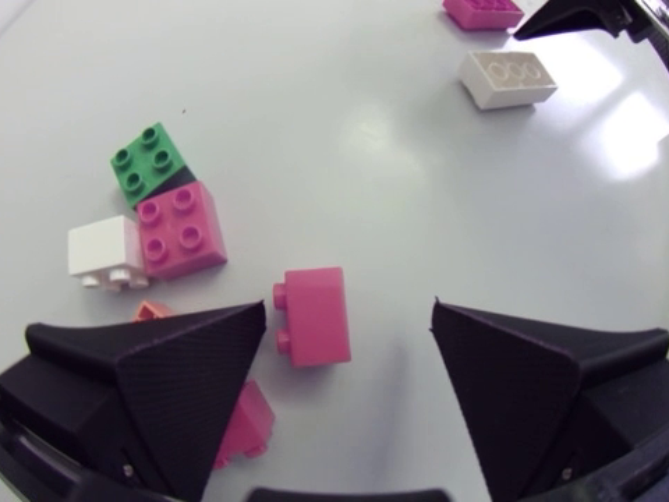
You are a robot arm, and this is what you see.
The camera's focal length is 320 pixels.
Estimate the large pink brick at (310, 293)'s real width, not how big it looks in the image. around 19 millimetres
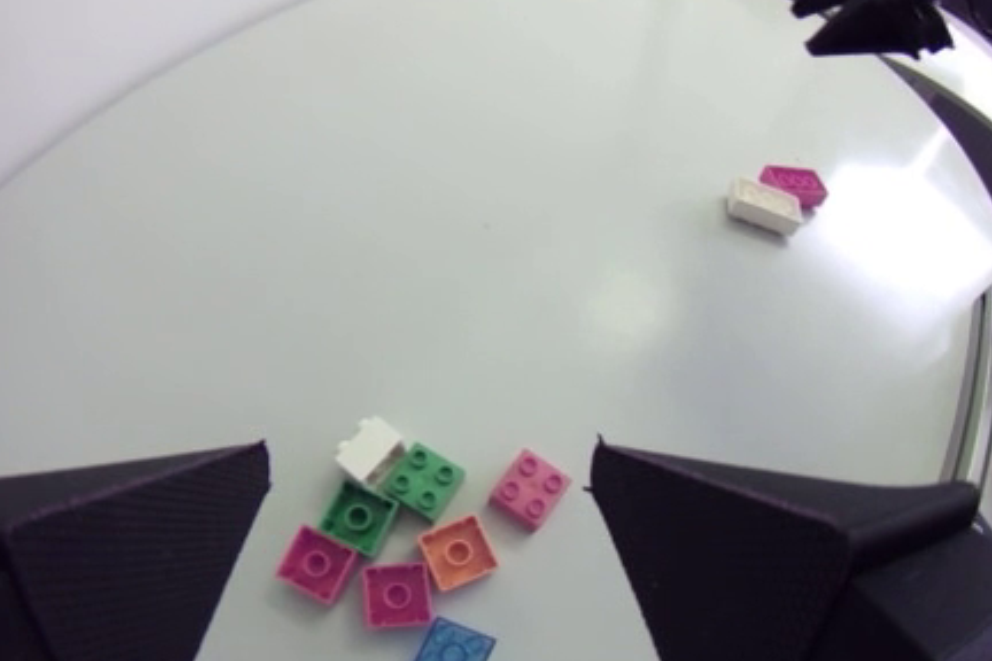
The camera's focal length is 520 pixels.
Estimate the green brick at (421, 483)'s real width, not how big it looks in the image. around 33 millimetres
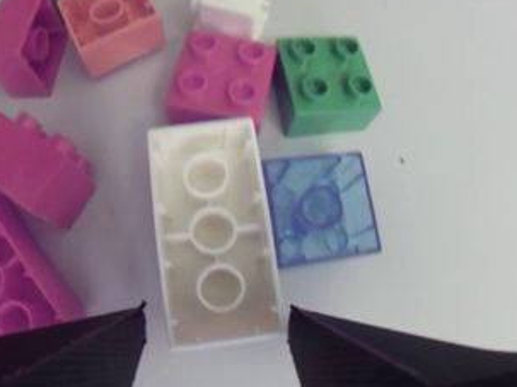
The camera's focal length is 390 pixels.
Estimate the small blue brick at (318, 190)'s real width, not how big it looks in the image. around 30 millimetres
